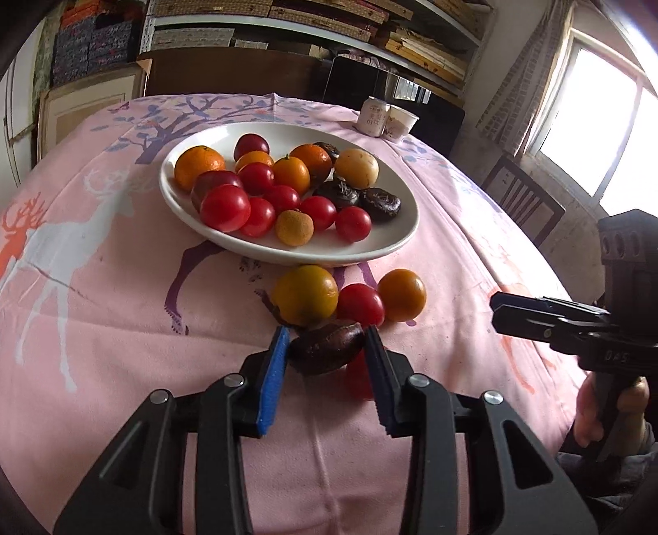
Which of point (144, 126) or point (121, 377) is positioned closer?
point (121, 377)

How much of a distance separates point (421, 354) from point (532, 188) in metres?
0.997

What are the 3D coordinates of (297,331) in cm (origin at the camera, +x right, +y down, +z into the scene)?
(-1.8, 3.8, 15.3)

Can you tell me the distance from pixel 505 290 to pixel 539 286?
0.425 ft

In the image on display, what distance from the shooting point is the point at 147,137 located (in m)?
0.270

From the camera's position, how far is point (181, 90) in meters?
0.790

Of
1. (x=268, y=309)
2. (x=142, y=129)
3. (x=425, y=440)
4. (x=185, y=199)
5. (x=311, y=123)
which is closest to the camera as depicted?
(x=425, y=440)

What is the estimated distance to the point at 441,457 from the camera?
4.5 cm

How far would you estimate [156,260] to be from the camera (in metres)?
0.153

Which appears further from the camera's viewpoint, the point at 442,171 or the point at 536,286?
the point at 442,171

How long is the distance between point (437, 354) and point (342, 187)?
16.2cm

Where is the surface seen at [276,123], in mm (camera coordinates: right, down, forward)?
(-68, -203, 302)

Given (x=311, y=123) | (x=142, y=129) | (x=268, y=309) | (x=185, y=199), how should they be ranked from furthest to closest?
(x=311, y=123)
(x=142, y=129)
(x=185, y=199)
(x=268, y=309)

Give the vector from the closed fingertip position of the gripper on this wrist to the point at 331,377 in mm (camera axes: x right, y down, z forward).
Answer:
(4, 27, 8)

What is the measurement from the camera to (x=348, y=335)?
0.121 meters

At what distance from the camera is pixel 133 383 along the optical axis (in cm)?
9.7

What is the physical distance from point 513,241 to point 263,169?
0.439 meters

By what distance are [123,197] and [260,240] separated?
0.155 m

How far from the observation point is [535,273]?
325mm

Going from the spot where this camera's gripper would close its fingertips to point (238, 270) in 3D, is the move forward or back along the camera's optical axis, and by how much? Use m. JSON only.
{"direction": "forward", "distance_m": 0.040}

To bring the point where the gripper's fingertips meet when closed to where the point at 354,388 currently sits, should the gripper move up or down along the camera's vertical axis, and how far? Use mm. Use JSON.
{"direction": "down", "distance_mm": 28}

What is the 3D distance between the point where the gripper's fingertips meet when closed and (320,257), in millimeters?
48

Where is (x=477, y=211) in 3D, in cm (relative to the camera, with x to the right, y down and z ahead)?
(27.8, -10.9, 39.5)

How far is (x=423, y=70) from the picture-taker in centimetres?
108.0

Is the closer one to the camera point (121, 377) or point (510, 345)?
point (121, 377)

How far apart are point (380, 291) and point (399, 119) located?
0.510 meters

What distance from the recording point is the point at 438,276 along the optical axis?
23.6cm
